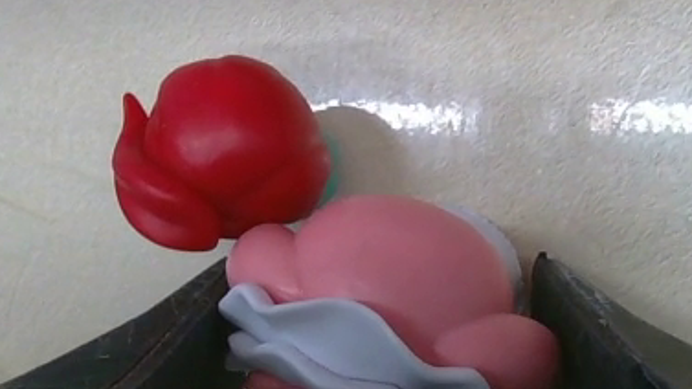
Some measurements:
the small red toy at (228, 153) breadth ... 0.036 m
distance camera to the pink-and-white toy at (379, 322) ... 0.109 m
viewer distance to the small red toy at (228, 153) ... 0.122 m
